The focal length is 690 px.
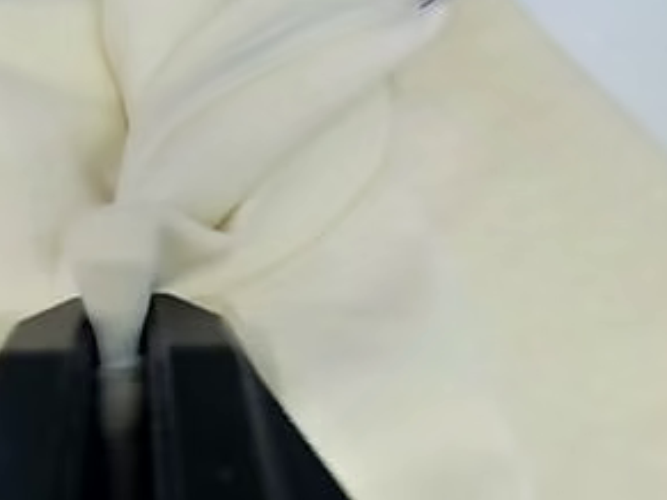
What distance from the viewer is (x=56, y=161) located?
0.113 meters

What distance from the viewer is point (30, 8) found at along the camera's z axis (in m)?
0.142

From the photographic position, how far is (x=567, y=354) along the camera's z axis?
12.4 cm

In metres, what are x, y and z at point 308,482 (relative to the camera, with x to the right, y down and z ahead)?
(-0.002, 0.021, 0.063)

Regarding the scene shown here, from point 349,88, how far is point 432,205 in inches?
1.02

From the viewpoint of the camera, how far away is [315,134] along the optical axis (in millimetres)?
126

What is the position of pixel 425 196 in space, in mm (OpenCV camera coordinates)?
(16, -10, 134)

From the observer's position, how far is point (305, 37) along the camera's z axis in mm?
129

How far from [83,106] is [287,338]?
0.201ft

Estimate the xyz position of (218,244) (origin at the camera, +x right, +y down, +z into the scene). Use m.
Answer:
(-0.017, -0.001, 0.106)

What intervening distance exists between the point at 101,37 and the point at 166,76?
0.031 meters

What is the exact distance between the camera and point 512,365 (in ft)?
0.388

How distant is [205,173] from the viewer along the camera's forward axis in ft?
0.359

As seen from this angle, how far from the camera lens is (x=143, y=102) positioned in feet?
0.389

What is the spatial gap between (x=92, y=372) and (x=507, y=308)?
0.252 feet

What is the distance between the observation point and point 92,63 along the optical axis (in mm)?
136

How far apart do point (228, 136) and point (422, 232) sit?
38 mm
